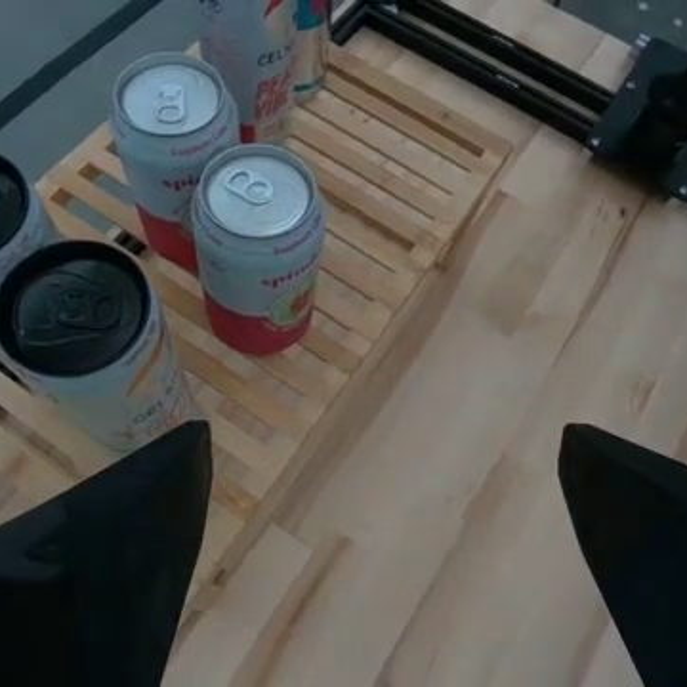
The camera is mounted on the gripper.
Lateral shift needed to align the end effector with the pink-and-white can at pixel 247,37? 61 millimetres to the left.
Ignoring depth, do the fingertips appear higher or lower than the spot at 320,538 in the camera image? Higher.
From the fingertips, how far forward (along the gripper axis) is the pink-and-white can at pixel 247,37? 275 millimetres.
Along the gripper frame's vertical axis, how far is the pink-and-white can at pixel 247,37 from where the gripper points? 101 millimetres up.
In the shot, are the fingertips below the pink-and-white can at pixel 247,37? Yes.
